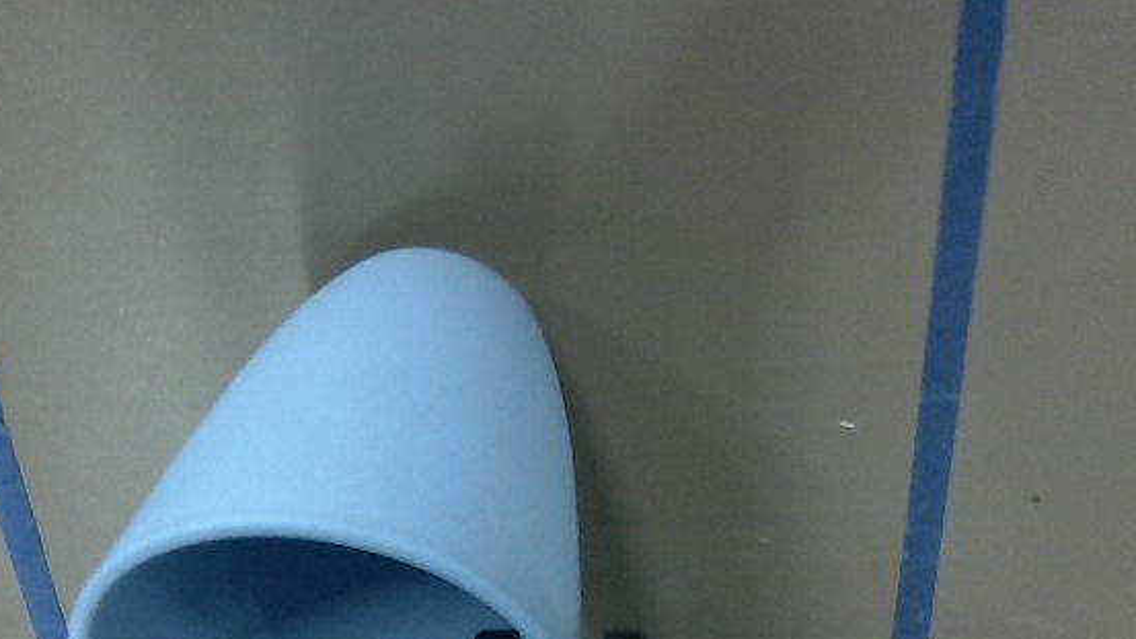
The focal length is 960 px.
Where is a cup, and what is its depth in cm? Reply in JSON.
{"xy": [362, 512], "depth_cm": 13.8}
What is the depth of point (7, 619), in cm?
27.0
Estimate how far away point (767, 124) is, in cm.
20.8
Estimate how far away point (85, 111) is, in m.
0.21
